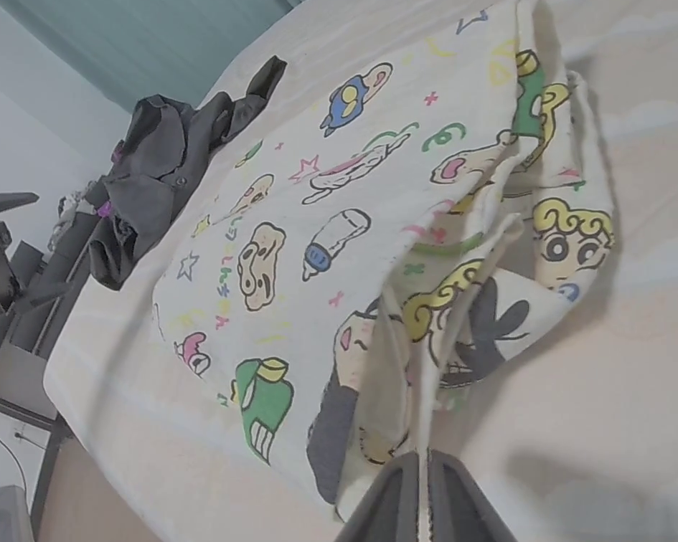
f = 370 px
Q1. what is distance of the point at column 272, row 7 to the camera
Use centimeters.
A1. 152.8 cm from the camera.

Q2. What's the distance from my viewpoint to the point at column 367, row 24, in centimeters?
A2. About 44.8 cm.

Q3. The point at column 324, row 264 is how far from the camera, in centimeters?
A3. It's about 14.7 cm away.

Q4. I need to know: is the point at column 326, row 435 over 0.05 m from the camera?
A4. Yes

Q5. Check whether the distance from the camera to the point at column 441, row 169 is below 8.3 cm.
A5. No

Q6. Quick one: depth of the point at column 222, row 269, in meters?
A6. The camera is 0.225 m from the point at column 222, row 269.

